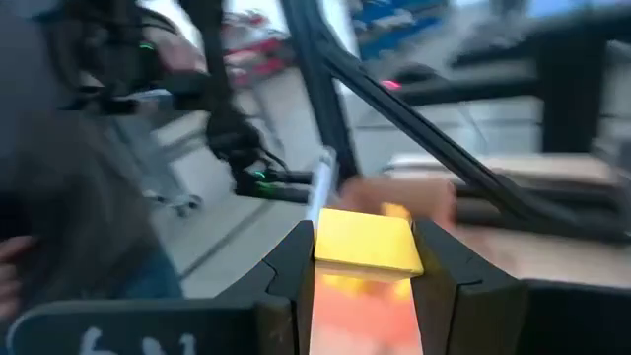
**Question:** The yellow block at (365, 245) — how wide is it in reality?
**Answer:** Approx. 0.8in

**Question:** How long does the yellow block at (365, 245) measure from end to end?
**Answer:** Approx. 1.1in

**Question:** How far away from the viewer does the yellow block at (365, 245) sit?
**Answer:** Approx. 3.5in

